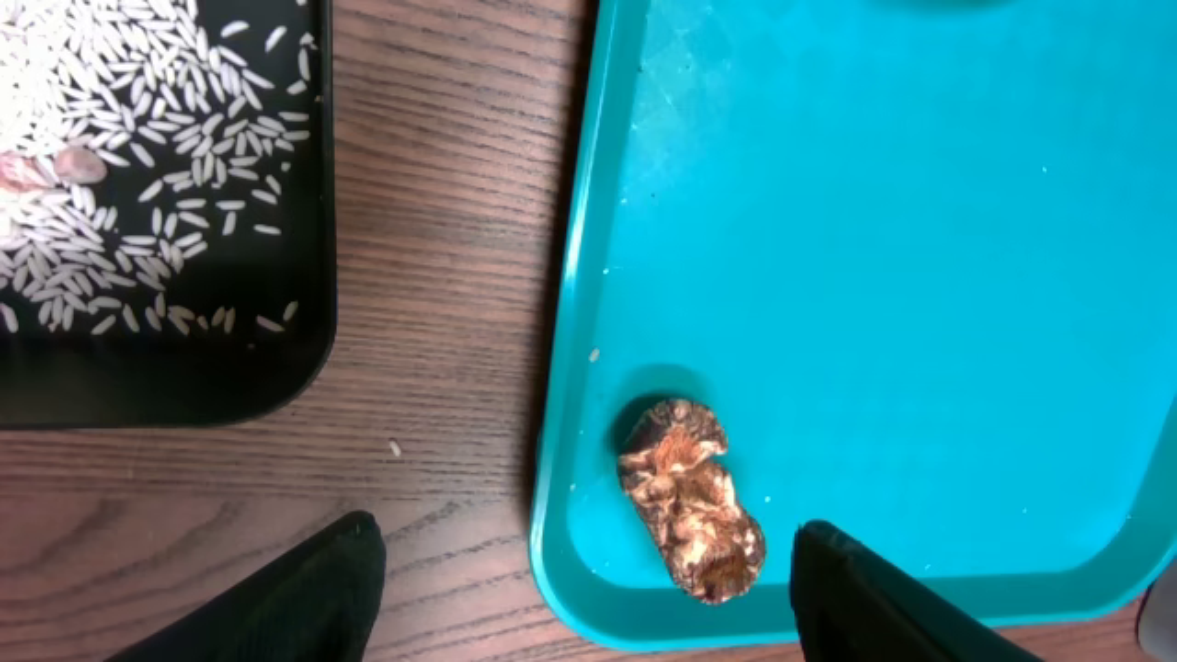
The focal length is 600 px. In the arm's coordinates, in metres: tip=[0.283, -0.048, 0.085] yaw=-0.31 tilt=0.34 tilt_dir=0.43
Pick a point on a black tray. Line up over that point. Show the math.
Black tray: at (120, 379)
Spot straight below the gripper: (509, 375)
Offset right in the picture ≈ -0.097 m
Offset up in the picture ≈ 0.010 m
Picture right, in the arm's axes = (cos(yaw), sin(yaw)) = (cos(-0.31), sin(-0.31)) = (0.952, -0.305)
Picture up, in the arm's axes = (-sin(yaw), cos(yaw)) = (0.305, 0.952)
Move = offset right × picture right + offset up × picture up = -0.097 × (0.952, -0.305) + 0.010 × (0.305, 0.952) = (-0.089, 0.039) m
New position = tip + move = (0.283, -0.048) + (-0.089, 0.039) = (0.194, -0.009) m
Distance to move = √((-0.089)² + 0.039²) = 0.097 m
Lined up already (within 0.02 m)? 0.097 ≥ 0.02, so no
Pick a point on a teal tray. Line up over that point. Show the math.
Teal tray: at (872, 265)
Spot straight below the gripper: (509, 375)
Offset right in the picture ≈ 0.126 m
Offset up in the picture ≈ 0.032 m
Picture right, in the arm's axes = (cos(yaw), sin(yaw)) = (cos(-0.31), sin(-0.31)) = (0.952, -0.305)
Picture up, in the arm's axes = (-sin(yaw), cos(yaw)) = (0.305, 0.952)
Move = offset right × picture right + offset up × picture up = 0.126 × (0.952, -0.305) + 0.032 × (0.305, 0.952) = (0.130, -0.008) m
New position = tip + move = (0.283, -0.048) + (0.130, -0.008) = (0.413, -0.056) m
Distance to move = √(0.130² + (-0.008)²) = 0.130 m
Lined up already (within 0.02 m)? 0.130 ≥ 0.02, so no
